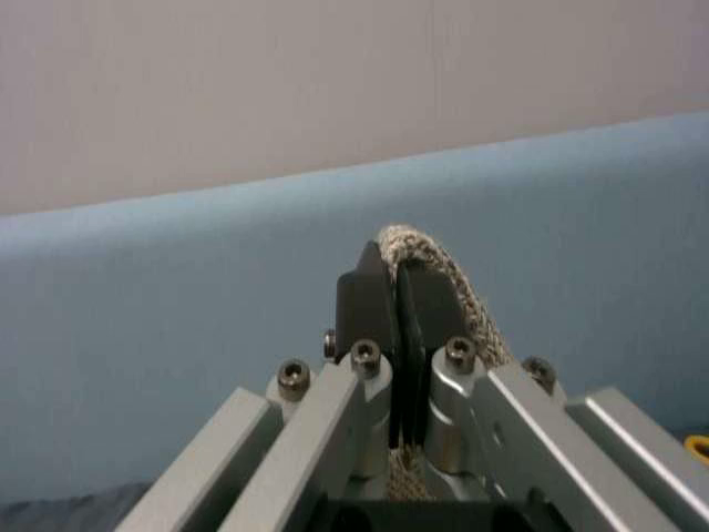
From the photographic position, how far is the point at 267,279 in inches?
22.29

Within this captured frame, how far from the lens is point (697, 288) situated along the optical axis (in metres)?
0.557

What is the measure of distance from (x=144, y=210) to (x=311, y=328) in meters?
0.310

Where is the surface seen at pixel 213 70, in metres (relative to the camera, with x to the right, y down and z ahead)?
(-0.242, -0.259, 0.624)

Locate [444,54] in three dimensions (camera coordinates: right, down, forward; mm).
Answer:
(162, -277, 618)

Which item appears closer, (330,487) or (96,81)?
(330,487)

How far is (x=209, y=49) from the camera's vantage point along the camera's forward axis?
616 mm

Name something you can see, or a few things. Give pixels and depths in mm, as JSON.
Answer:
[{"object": "beige knit garment", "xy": [412, 243], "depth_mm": 139}]

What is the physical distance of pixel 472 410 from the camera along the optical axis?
8.6 centimetres

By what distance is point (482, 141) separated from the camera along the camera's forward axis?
2.142 feet

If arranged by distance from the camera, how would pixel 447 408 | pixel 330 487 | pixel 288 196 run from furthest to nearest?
pixel 288 196 > pixel 447 408 > pixel 330 487

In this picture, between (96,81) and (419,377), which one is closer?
(419,377)

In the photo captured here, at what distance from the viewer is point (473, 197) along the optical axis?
0.537 meters

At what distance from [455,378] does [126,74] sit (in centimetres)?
73.6

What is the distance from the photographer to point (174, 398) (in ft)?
2.009

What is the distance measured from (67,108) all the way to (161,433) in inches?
18.51

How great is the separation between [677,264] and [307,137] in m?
0.619

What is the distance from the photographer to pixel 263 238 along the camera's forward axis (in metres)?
0.554
